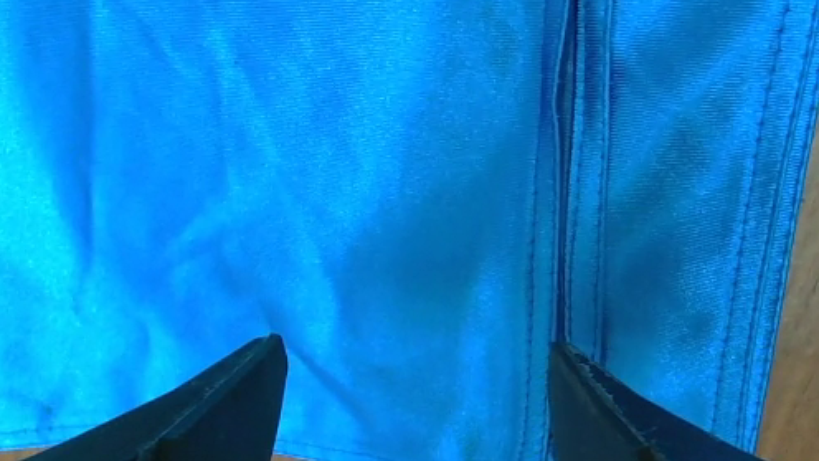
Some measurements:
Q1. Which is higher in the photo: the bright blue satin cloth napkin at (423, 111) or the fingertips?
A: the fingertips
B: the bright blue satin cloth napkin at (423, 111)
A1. B

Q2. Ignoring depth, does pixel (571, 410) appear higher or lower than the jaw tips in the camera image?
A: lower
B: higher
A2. A

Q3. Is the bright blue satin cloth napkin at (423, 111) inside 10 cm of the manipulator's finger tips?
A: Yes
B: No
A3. A

